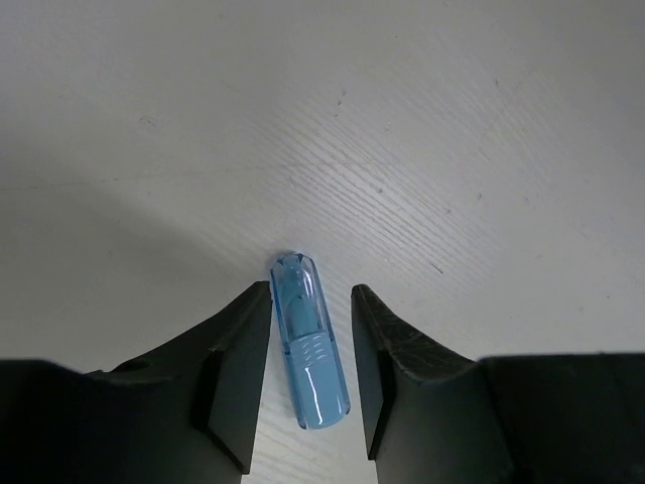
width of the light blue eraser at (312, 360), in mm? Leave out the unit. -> 24
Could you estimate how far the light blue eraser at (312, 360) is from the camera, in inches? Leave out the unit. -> 7.2
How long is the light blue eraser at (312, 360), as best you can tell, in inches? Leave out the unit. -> 3.4
